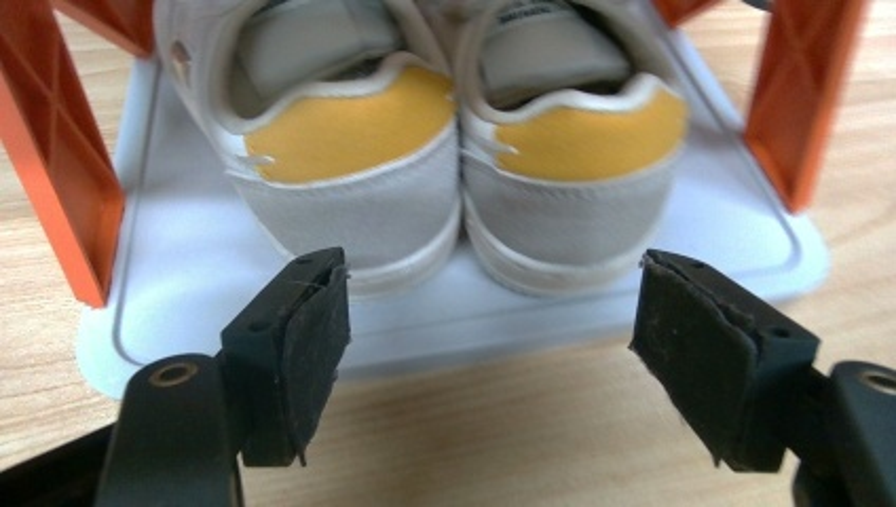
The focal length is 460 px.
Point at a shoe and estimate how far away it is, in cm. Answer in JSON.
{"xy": [294, 121], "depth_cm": 9.0}
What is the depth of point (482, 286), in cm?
14.6
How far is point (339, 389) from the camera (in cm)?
13.6
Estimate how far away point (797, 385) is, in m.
0.068
